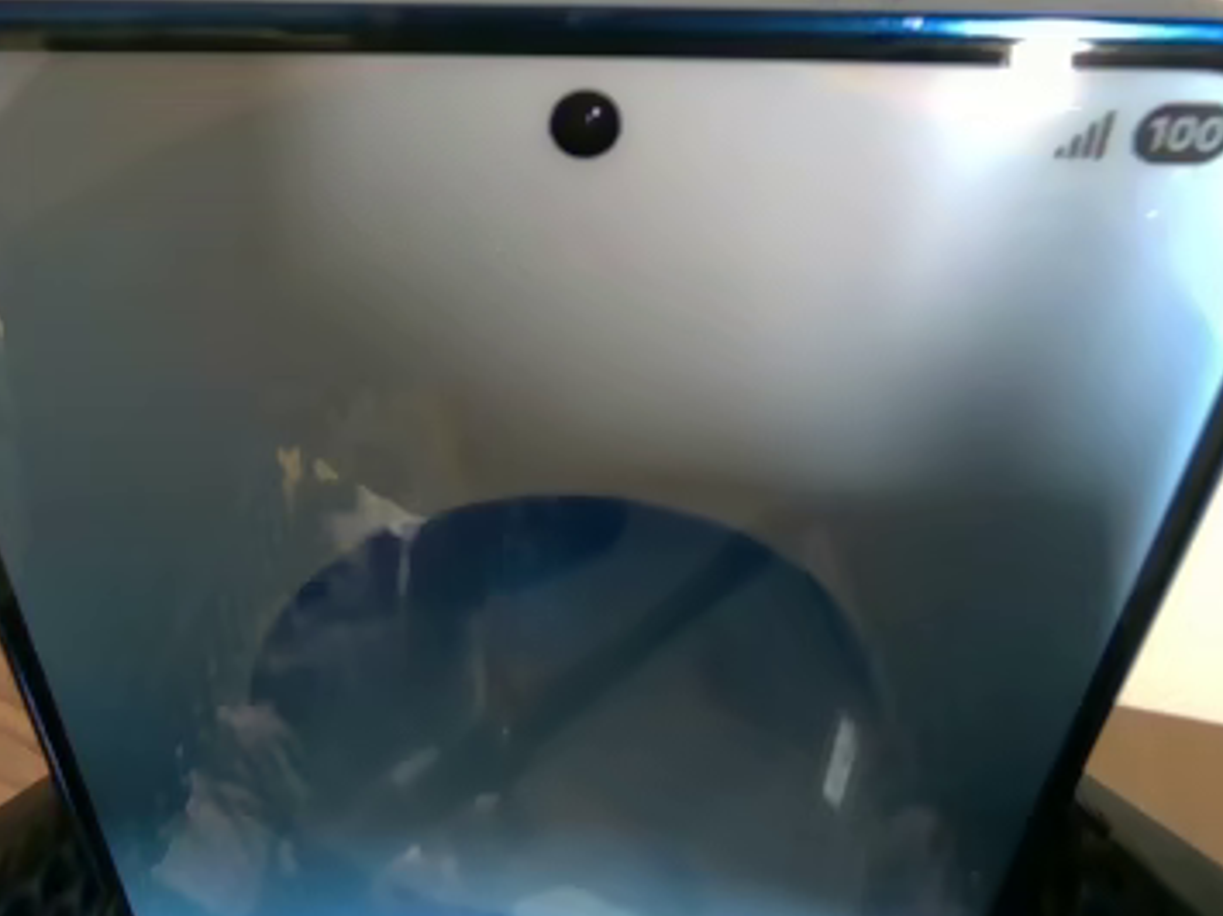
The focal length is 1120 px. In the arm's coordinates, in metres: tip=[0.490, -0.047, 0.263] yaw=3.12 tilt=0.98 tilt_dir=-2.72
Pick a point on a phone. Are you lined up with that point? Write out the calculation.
Phone: pixel (580, 363)
Where the gripper would land, going straight down: (527, 842)
Error right in the picture ≈ -0.021 m, after correcting for the viewing angle (in raw pixels, the point is right of the landing spot)
Error up in the picture ≈ 0.041 m
Picture right, in the arm's axes = (cos(yaw), sin(yaw)) = (cos(3.12), sin(3.12)) = (-1.000, 0.022)
Picture up, in the arm's axes = (-sin(yaw), cos(yaw)) = (-0.022, -1.000)
Move = error right · picture right + error up · picture up = -0.021 · (-1.000, 0.022) + 0.041 · (-0.022, -1.000) = (0.020, -0.041) m
Goal = tip + move = (0.490, -0.047) + (0.020, -0.041) = (0.510, -0.088) m
Distance to move = √(0.020² + (-0.041)²) = 0.046 m
Lined up (within 0.02 m)? 0.046 ≥ 0.02, so no
